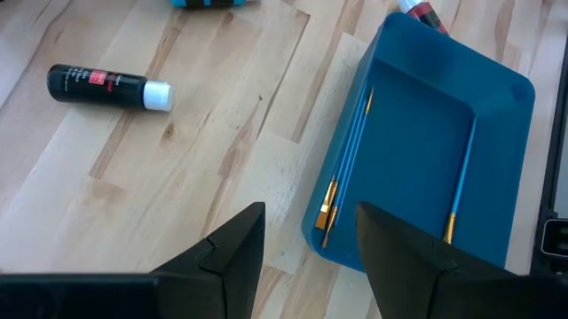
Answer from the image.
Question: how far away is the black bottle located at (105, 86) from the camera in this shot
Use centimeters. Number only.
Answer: 25.3

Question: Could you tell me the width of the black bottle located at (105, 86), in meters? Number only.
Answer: 0.029

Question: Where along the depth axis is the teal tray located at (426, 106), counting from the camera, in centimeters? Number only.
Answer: 35.4

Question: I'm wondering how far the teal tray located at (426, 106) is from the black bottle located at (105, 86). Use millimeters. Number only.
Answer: 349

